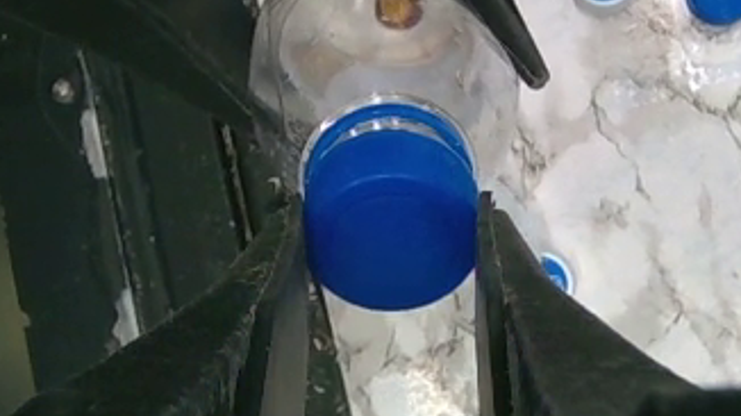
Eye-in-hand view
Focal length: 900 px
Q1. To pick up the blue cap @ <389, 185>, how wide is it across?
A1. About 0.027 m across.

Q2. distance from camera to the blue cap @ <389, 185>?
A2. That's 0.140 m.

